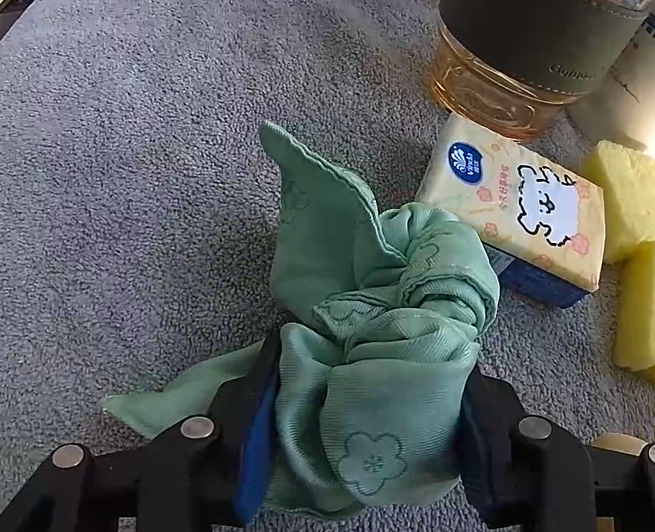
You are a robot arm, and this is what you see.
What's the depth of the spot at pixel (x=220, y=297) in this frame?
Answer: The depth is 14.3 cm.
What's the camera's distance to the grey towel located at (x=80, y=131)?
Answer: It's 16.4 cm away.
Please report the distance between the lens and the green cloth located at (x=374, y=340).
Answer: The depth is 9.3 cm.
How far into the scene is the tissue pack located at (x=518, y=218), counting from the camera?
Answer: Maybe 14.3 cm.
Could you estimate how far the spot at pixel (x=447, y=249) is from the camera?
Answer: About 10.1 cm from the camera.
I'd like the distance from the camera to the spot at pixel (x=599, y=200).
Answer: Looks like 15.5 cm.
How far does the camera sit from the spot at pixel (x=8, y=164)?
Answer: 15.3 cm from the camera.
